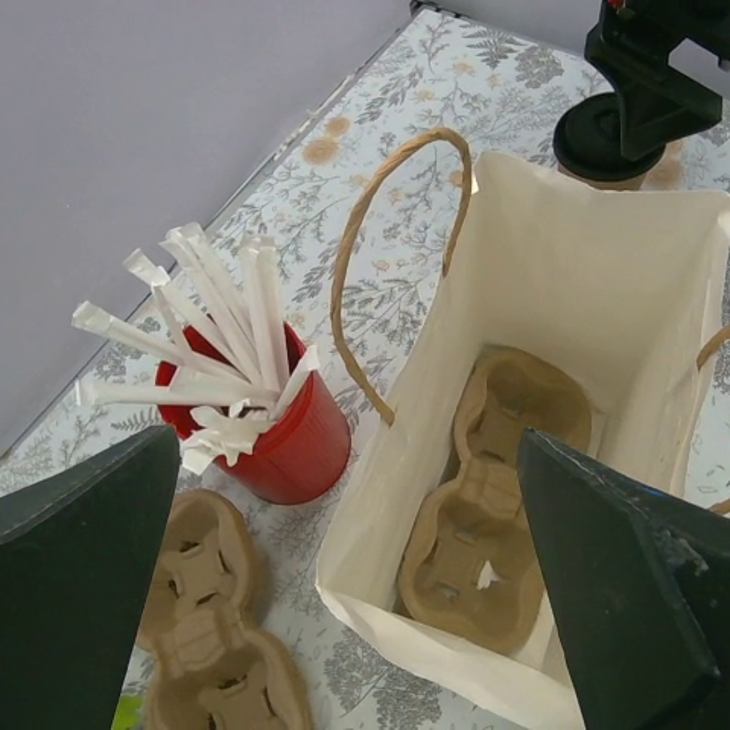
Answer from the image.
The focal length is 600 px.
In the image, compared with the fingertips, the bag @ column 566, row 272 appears higher.
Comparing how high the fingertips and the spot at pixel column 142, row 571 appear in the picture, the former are higher.
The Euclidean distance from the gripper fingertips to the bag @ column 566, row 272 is 23 centimetres.
